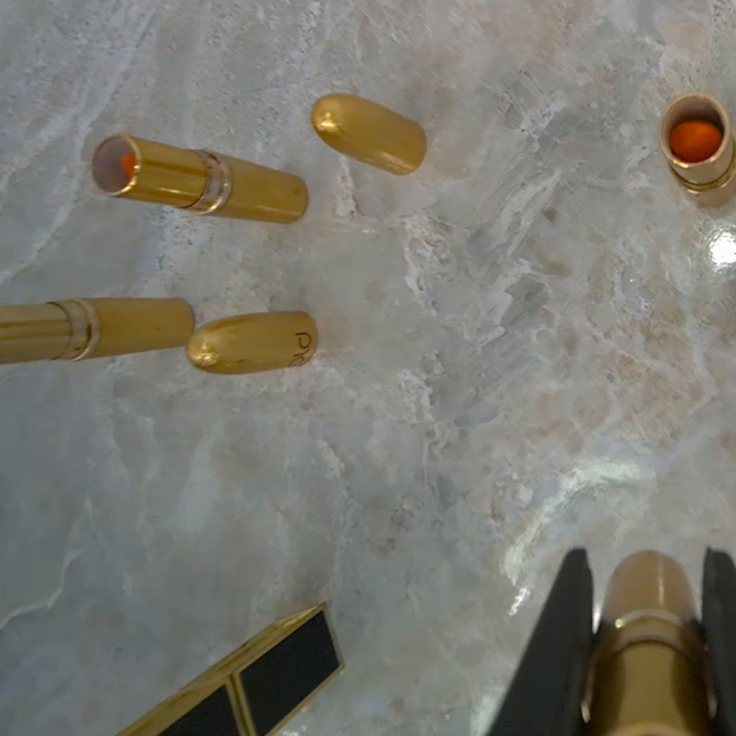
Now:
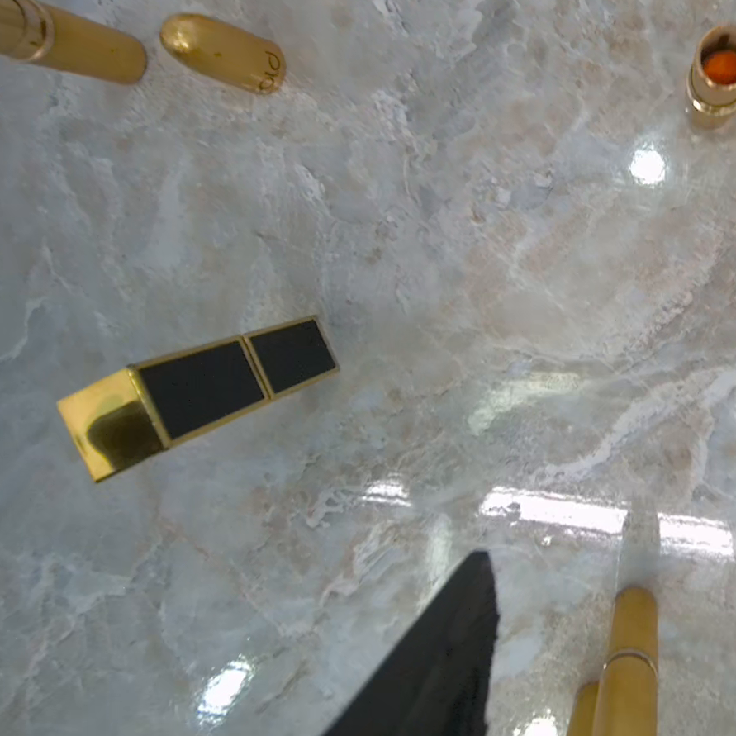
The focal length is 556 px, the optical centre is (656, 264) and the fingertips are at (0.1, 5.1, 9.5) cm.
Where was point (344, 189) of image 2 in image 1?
[363, 470]
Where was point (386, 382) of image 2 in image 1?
[390, 689]
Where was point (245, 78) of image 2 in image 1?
[272, 364]
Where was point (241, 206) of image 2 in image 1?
[264, 478]
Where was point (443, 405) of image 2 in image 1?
[447, 725]
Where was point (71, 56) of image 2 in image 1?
[118, 342]
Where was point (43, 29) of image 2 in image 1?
[89, 331]
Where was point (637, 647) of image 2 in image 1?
out of view
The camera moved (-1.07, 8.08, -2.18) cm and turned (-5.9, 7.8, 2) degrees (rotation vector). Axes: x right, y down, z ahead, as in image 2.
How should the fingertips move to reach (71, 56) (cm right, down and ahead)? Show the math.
Same point in image 1: (118, 342)
Lens distortion: small
Without the rotation = (118, 342) rotated by (5.9, -7.8, -2) degrees = (-41, 315)
Disparity in y = 315 - 56 = 259 px
Pixels from centre = 315 - 264 = 51 px
Depth = (focal length * move down - pixels from centre * move ahead) / disparity = (556 * 8.08 - 51 * (-2.18)) / 259 = (4492.48 - (-111.18)) / 259 = 4603.66 / 259 = 17.8 cm
Right of the camera: about -18.8 cm
Down from the camera: about -6.3 cm
From the fingertips = (right, down, depth) - fingertips = (-18.8, -6.3, 17.8) - (0.1, 5.1, 9.5) = (-18.9, -11.4, 8.3) cm
Would the fingertips close on that exact spot? no
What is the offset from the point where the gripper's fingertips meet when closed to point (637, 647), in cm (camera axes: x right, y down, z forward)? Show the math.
Same point in image 1: out of view, so can't triangulate
Depth by eye: about 18.9 cm
Right of the camera: about -0.6 cm
Down from the camera: about 12.2 cm
From the fingertips = (right, down, depth) - fingertips = (-0.6, 12.2, 18.9) - (0.1, 5.1, 9.5) = (-0.7, 7.1, 9.4) cm
Would the fingertips close on that exact spot? no
